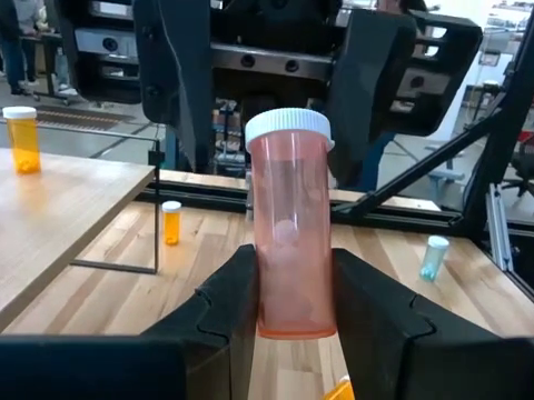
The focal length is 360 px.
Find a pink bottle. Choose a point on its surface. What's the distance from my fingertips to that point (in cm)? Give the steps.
Where the fingertips would meet: at (300, 265), depth ≈ 11.0 cm
Pink bottle: at (288, 132), depth ≈ 10.4 cm
Ahead = object depth − fingertip depth = 10.4 − 11.0 = -0.6 cm
Right of the fingertips ≈ -0.4 cm
Down from the fingertips ≈ -3.9 cm
Straight-line distance = √(ahead² + right² + down²) = √((-0.6)² + (-0.4)² + (-3.9)²) = 4.0 cm
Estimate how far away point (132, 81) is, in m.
0.175
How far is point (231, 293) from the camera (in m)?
0.074
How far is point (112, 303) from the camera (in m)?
0.413
